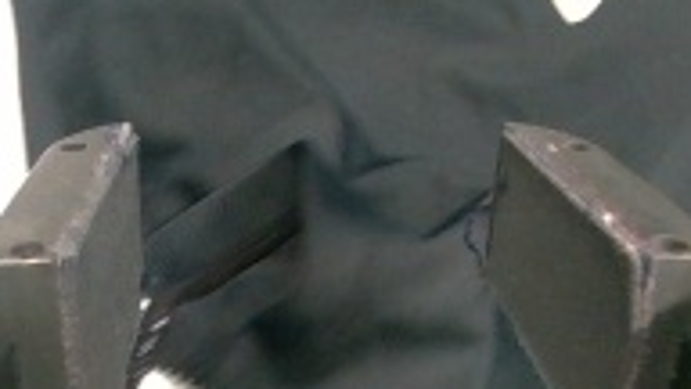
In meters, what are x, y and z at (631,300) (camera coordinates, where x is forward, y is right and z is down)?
(0.084, 0.030, 0.011)

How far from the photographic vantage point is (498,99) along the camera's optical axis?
0.233 meters

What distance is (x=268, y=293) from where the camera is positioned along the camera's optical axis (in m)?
0.187

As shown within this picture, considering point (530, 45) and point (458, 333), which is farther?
point (530, 45)

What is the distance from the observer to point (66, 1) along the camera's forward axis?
0.207 meters

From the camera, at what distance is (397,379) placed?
180 millimetres

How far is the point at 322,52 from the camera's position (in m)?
0.225

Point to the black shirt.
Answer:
(595, 131)

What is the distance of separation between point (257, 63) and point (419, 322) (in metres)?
0.079

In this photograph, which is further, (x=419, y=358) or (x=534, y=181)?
(x=419, y=358)

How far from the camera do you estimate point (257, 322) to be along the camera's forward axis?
0.607 ft

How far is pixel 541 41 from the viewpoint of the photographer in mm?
250

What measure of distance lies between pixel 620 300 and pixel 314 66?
147 millimetres

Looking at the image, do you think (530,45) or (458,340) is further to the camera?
(530,45)

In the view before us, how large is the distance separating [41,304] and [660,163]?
20.6 centimetres

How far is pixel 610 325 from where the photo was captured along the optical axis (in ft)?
0.289

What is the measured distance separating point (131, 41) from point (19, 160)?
0.044m

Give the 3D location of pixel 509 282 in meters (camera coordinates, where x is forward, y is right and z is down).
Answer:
(0.116, 0.023, 0.013)
